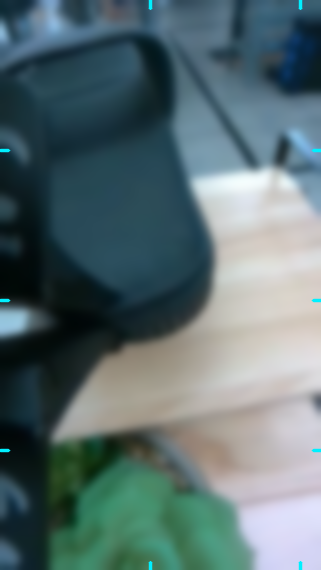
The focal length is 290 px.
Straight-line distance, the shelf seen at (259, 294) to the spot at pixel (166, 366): 75 mm.
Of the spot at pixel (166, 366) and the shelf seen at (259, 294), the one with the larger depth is the shelf seen at (259, 294).
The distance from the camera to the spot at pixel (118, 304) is 104 mm.
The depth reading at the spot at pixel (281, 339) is 163 mm.
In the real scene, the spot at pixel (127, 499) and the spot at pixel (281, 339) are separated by 110 mm, point to point.
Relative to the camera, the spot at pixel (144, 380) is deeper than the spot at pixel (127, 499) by 42 mm.
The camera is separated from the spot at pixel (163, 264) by 118 mm.
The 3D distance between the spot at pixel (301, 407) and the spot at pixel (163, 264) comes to 245 mm.
